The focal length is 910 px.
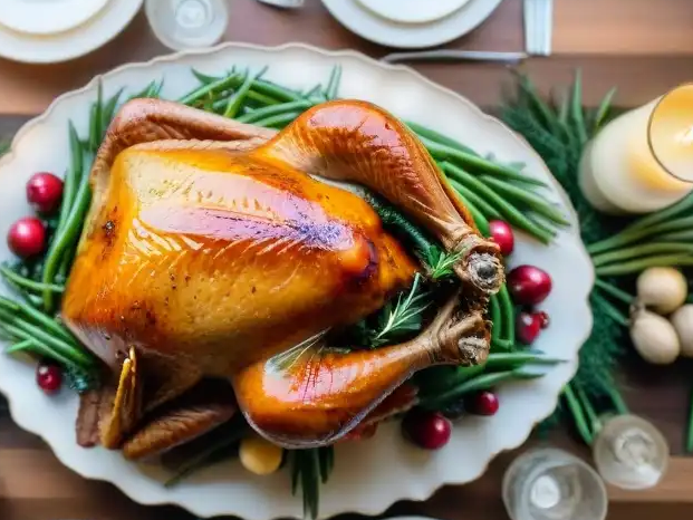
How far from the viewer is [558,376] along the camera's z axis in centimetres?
144

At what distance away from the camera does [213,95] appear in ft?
4.65

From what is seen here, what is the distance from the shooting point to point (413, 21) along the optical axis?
4.96ft

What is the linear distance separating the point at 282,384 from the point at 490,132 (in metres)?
0.56

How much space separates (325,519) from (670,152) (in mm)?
773

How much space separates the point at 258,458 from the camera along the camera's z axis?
1355mm

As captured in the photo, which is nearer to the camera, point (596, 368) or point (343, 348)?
point (343, 348)

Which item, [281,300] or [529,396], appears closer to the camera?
[281,300]

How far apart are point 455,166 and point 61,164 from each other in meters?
0.61

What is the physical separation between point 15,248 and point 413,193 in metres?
0.62

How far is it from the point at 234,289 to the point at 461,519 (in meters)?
0.66

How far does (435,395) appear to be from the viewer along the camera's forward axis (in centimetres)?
139

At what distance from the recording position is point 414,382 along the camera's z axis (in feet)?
4.52

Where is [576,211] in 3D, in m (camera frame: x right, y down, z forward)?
(0.38, -0.08, 1.55)

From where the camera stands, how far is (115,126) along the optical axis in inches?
50.2

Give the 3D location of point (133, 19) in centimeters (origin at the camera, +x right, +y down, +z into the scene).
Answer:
(-36, -40, 152)

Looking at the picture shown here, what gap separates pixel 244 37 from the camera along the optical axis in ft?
5.10

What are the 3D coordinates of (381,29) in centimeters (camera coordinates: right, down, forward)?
(6, -38, 152)

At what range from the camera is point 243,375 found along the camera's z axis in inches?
47.4

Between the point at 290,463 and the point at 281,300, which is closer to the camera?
the point at 281,300

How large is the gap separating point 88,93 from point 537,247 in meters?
0.74
